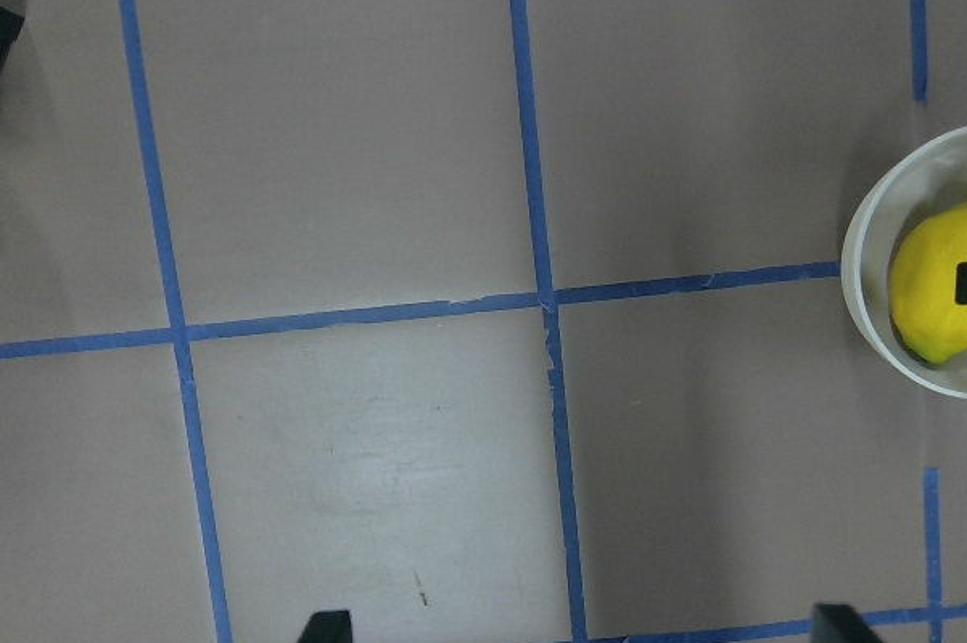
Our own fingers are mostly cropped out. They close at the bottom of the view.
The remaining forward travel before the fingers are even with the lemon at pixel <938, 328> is 0.276 m.
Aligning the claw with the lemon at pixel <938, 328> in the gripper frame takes 0.226 m to the right and 0.042 m up.
